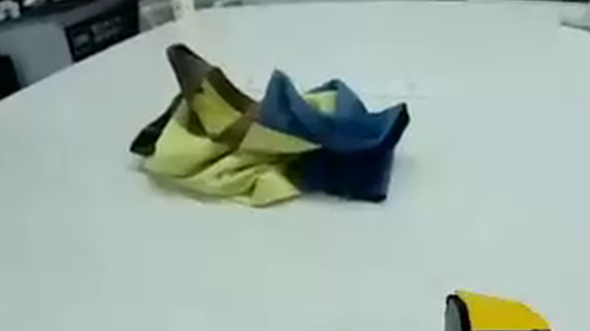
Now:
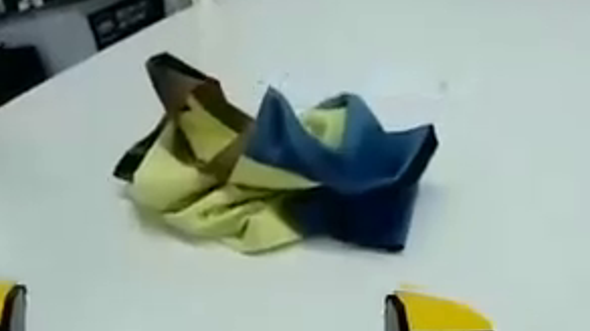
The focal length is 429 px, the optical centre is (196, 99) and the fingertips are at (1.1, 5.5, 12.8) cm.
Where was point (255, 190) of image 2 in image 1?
[262, 155]
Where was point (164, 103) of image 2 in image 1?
[181, 85]
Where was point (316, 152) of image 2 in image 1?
[316, 118]
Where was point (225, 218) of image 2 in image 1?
[237, 178]
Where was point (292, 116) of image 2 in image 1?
[295, 92]
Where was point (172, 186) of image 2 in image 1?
[187, 155]
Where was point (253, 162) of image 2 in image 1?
[263, 128]
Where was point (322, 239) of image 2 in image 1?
[318, 194]
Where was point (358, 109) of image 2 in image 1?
[346, 92]
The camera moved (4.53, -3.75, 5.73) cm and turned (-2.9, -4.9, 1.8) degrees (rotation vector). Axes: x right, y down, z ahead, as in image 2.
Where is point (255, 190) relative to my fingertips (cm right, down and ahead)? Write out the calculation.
In image 1: (262, 155)
Lens distortion: small
Corrected for the turn = (262, 155) rotated by (2.9, 4.9, -1.8) degrees = (301, 131)
Shift in y = 131 − 190 = -59 px
Pixels from centre = 131 − 99 = 32 px
Depth = (focal length × move down − pixels from centre × move ahead) / shift = (429 × (-3.75) − 32 × 5.73) / (-59) = (-1608.75 − 183.36) / (-59) = -1792.11 / (-59) = 30.4 cm
Right of the camera ≈ 4.2 cm
Down from the camera ≈ 6.6 cm
Offset = (right, down, depth) − fingertips = (4.2, 6.6, 30.4) − (1.1, 5.5, 12.8) = (3.1, 1.1, 17.6) cm
Would closing now pinch that exact spot? no
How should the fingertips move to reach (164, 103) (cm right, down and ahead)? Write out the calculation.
In image 1: (181, 85)
Lens distortion: small
Corrected for the turn = (181, 85) rotated by (2.9, 4.9, -1.8) degrees = (217, 63)
Shift in x = 217 − 164 = 53 px
Pixels from centre = 217 − 196 = 21 px
Depth = (focal length × move right − pixels from centre × move ahead) / shift = (429 × 4.53 − 21 × 5.73) / 53 = (1943.37 − 120.33) / 53 = 1823.04 / 53 = 34.4 cm
Right of the camera = (x − centre x) × depth / focal length = (164 − 196) × 34.4 / 429 = -2.6 cm
Down from the camera = (y − centre y) × depth / focal length = (103 − 99) × 34.4 / 429 = 0.3 cm
Offset = (right, down, depth) − fingertips = (-2.6, 0.3, 34.4) − (1.1, 5.5, 12.8) = (-3.7, -5.2, 21.6) cm
Would closing now pinch that exact spot? no
